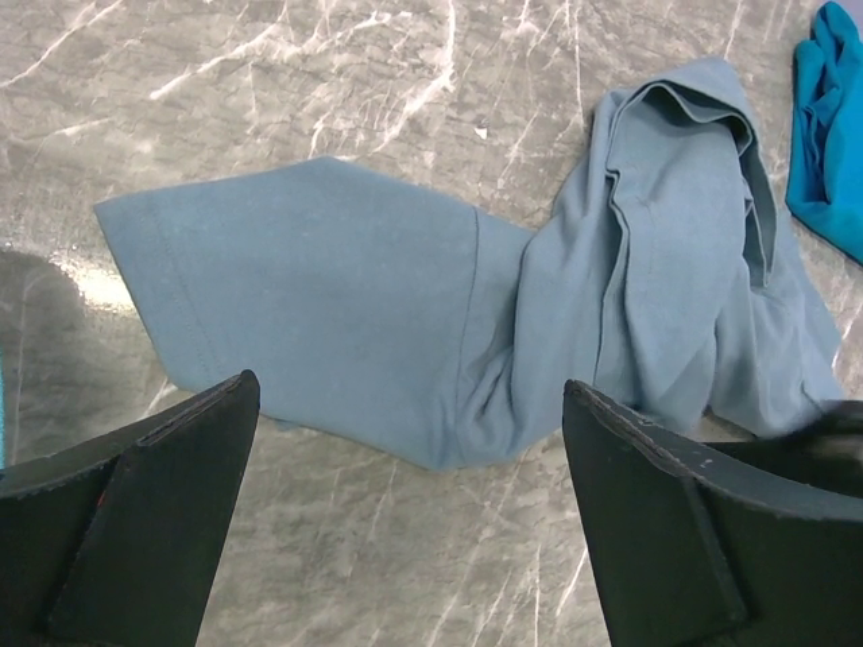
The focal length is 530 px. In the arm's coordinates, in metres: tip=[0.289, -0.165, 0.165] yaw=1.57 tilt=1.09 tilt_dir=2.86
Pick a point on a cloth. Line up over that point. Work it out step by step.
Cloth: pixel (409, 324)
Going straight down, the gripper lands at: (286, 391)
Offset right in the picture ≈ 0.070 m
Offset up in the picture ≈ 0.041 m
Picture right, in the arm's axes = (cos(yaw), sin(yaw)) = (cos(1.57), sin(1.57)) = (0.001, 1.000)
Picture up, in the arm's axes = (-sin(yaw), cos(yaw)) = (-1.000, 0.001)
Move = offset right × picture right + offset up × picture up = 0.070 × (0.001, 1.000) + 0.041 × (-1.000, 0.001) = (-0.041, 0.070) m
Goal = tip + move = (0.289, -0.165) + (-0.041, 0.070) = (0.248, -0.095) m
Length of the move = √((-0.041)² + 0.070²) = 0.081 m
Lined up before moving (within 0.02 m)? 0.081 ≥ 0.02, so no
